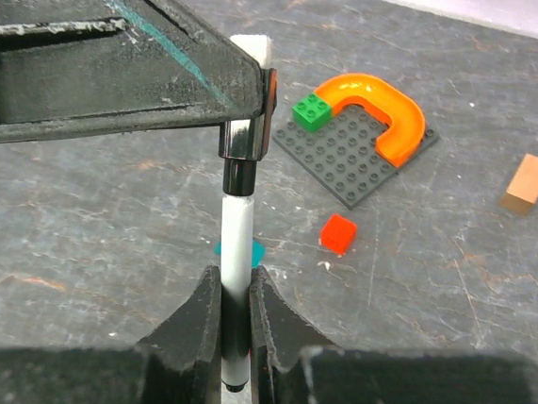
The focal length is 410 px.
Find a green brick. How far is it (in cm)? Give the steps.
Position in the image: (312, 109)
Endpoints: (300, 101), (323, 124)
Size in the image = √((323 - 300)² + (124 - 101)²) = 33 px
Physical size ≈ 3.6 cm
Depth = focal length × physical size / size in the image = 410 × 3.6 / 33 = 44.7 cm
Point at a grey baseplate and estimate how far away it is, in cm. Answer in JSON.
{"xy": [334, 151], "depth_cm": 43.7}
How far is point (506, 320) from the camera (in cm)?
34.3
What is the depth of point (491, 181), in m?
0.40
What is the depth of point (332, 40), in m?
0.53
